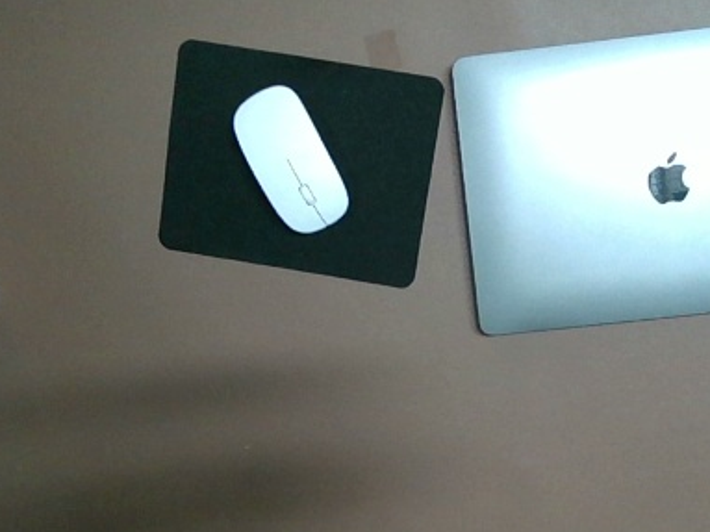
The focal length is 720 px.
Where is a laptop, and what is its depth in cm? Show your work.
Pixel: (668, 173)
Endpoints: (656, 36), (686, 314)
Size in the image = √((686 − 656)² + (314 − 36)²) = 280 px
True size ≈ 20.9 cm
Depth = focal length × true size ÷ size in the image = 720 × 20.9 ÷ 280 = 53.7 cm
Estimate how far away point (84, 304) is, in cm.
57.9
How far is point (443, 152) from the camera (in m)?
0.549
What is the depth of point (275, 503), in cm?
59.7
